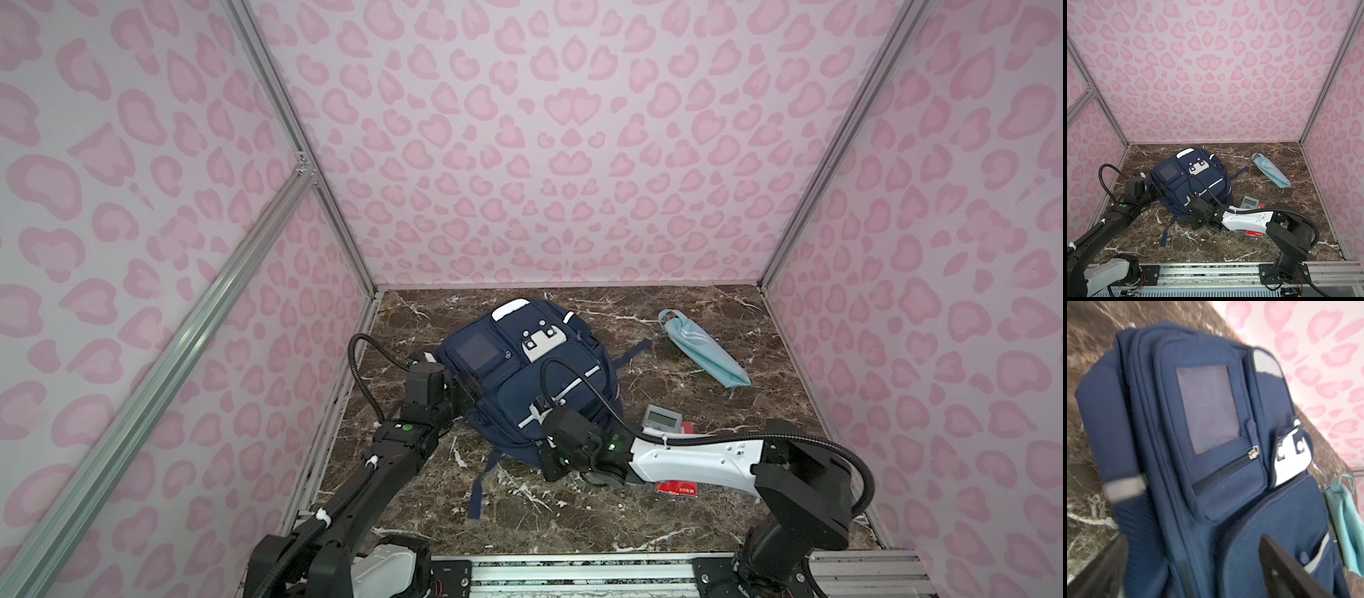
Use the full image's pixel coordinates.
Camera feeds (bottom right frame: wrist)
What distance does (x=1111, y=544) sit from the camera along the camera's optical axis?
0.252ft

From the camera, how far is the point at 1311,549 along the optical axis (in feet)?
0.91

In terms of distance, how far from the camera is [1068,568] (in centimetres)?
13.2

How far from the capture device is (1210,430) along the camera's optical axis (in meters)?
0.17

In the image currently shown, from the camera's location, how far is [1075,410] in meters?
0.16

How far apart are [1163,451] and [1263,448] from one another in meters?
0.15

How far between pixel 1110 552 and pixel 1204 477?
92 millimetres

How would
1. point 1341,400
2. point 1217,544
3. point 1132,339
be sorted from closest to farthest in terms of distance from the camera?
point 1132,339 < point 1217,544 < point 1341,400

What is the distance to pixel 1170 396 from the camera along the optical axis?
141 mm

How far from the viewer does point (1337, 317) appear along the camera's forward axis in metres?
0.38

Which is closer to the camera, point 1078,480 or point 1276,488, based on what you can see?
point 1078,480

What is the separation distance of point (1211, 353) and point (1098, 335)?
5.57 inches

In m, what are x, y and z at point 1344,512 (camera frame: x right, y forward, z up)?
(0.337, 0.495, -0.157)

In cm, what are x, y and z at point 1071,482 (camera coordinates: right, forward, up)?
(-14.1, 14.4, -3.0)

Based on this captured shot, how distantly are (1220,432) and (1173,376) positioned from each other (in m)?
0.07

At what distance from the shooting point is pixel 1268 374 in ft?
0.91

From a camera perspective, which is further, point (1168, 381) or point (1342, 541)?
point (1342, 541)
